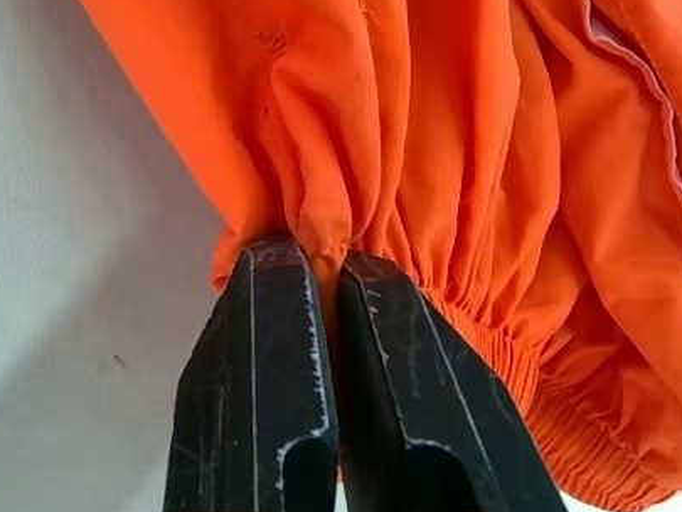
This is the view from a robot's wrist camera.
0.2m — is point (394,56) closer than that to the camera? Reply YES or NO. YES
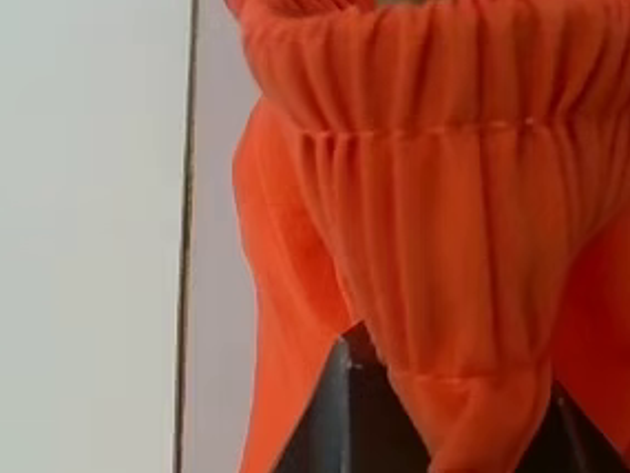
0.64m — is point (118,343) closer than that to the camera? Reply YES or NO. YES
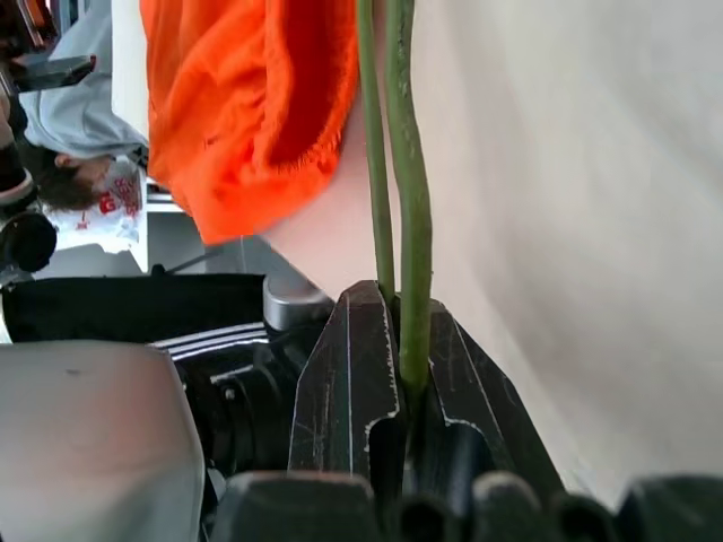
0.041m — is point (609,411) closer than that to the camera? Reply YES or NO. NO
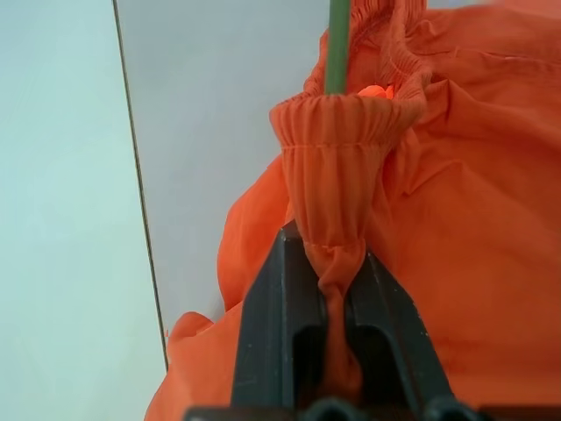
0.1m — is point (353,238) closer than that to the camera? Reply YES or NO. YES
